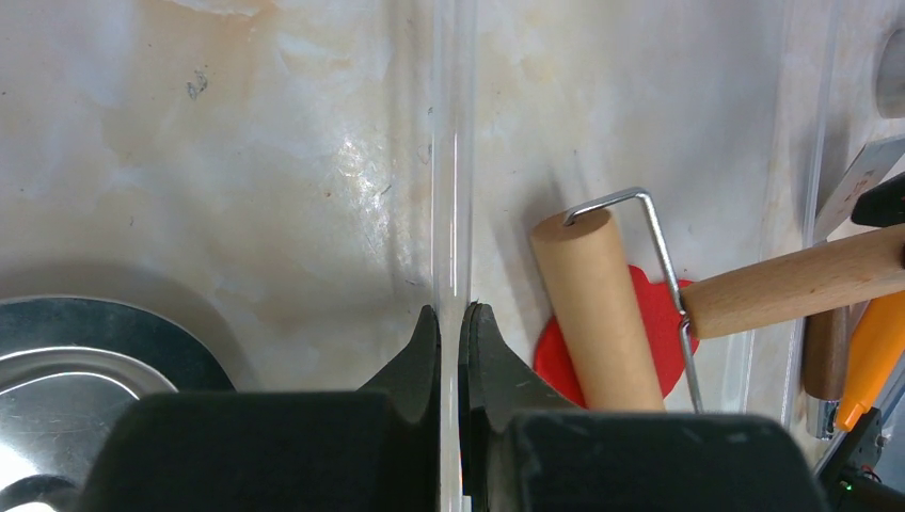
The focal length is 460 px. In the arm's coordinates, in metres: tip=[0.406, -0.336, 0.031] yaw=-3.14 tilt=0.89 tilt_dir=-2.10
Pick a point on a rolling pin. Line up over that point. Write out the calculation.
Rolling pin: pixel (830, 276)
Spot straight below the gripper: (438, 307)
Offset right in the picture ≈ 0.114 m
Offset up in the picture ≈ 0.012 m
Picture right, in the arm's axes = (cos(yaw), sin(yaw)) = (cos(-3.14), sin(-3.14)) = (-1.000, -0.002)
Picture up, in the arm's axes = (-sin(yaw), cos(yaw)) = (0.002, -1.000)
Move = offset right · picture right + offset up · picture up = 0.114 · (-1.000, -0.002) + 0.012 · (0.002, -1.000) = (-0.114, -0.012) m
New position = tip + move = (0.406, -0.336) + (-0.114, -0.012) = (0.292, -0.348) m
Distance to move = √((-0.114)² + (-0.012)²) = 0.115 m
Lined up before moving (within 0.02 m)? 0.115 ≥ 0.02, so no
